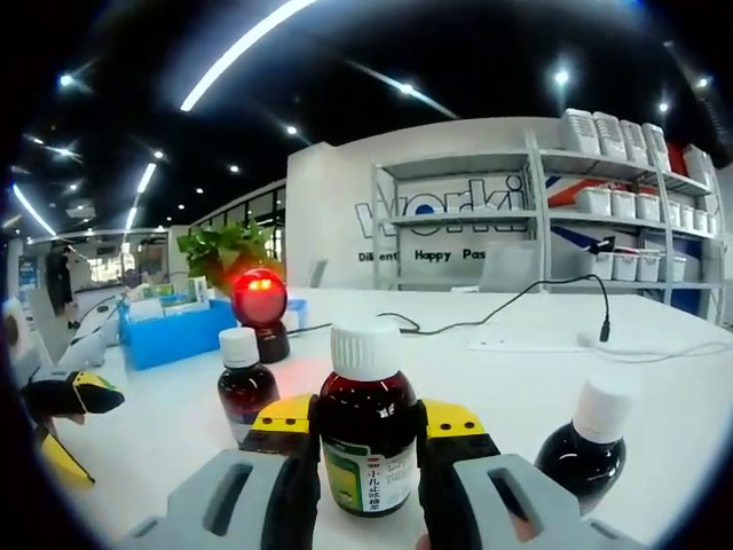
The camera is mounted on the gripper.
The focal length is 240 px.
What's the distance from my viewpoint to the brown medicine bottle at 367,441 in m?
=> 0.08
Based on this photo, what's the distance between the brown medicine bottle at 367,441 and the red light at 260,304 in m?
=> 0.29
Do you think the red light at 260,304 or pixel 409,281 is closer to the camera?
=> red light at 260,304
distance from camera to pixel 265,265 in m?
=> 0.72
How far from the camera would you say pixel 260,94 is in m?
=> 1.88
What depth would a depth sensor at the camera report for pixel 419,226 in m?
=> 2.62
